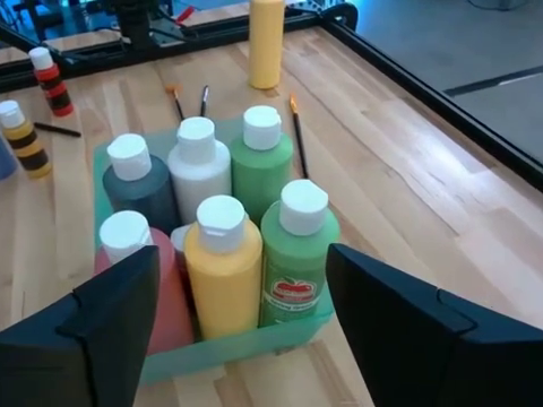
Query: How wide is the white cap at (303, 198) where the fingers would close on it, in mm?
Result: ~26mm.
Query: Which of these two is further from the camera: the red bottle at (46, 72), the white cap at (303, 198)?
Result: The red bottle.
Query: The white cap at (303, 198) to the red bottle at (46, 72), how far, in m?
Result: ~0.464m.
